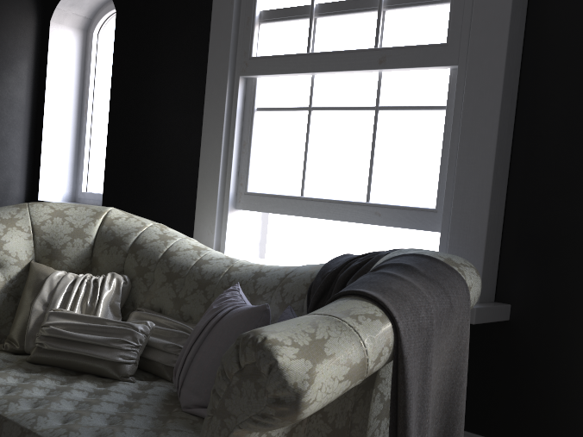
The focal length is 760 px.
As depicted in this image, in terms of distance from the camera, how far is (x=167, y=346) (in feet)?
10.7

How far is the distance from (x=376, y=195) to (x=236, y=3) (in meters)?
1.39

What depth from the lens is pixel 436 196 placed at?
338 cm

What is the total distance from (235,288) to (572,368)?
1.40 metres

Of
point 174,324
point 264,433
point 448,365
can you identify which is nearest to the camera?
point 264,433

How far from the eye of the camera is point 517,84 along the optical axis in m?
3.18

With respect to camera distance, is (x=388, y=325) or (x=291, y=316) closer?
(x=388, y=325)

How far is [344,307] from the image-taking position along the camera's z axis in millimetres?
1978

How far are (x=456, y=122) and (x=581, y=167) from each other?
1.84 feet

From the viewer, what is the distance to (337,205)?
12.3ft

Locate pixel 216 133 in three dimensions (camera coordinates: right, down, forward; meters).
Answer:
(-0.41, -0.47, 4.27)

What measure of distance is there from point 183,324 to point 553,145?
1.73 meters

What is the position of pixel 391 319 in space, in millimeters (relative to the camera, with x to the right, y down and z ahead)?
(256, 260, 1947)

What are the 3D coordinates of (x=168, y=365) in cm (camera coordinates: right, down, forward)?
(-52, 62, 322)

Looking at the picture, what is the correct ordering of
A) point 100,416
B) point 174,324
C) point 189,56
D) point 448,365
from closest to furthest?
point 448,365, point 100,416, point 174,324, point 189,56

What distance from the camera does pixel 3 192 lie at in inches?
225

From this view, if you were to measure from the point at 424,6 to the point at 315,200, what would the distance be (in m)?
1.07

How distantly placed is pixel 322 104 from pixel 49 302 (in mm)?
1625

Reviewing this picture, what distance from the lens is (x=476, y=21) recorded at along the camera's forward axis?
3189 millimetres

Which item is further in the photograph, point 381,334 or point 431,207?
point 431,207

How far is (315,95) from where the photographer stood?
3.93 metres

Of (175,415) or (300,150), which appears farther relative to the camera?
(300,150)

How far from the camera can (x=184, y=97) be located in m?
4.68
